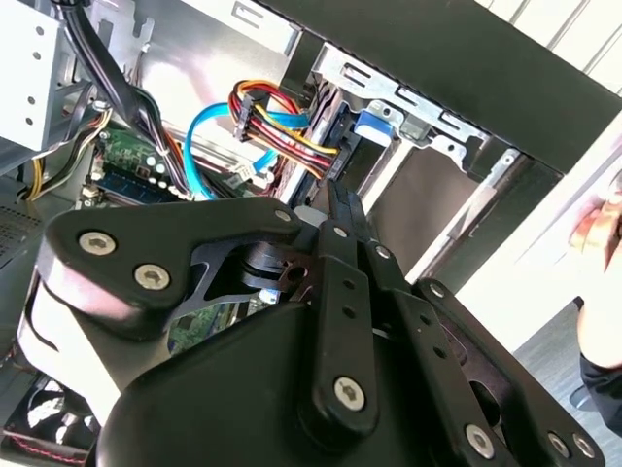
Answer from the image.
Between the surface at [154, 150] and the surface at [347, 347], the greater distance from the camera belongs to the surface at [154, 150].
Given the surface at [36, 331] and the surface at [565, 117], the farther one from the lens is the surface at [565, 117].
The camera is separated from the surface at [613, 351] by 55 centimeters.
From where the picture was taken, the surface at [518, 194] is about 17 centimeters away.
Looking through the camera, the surface at [54, 423] is about 34 centimeters away.
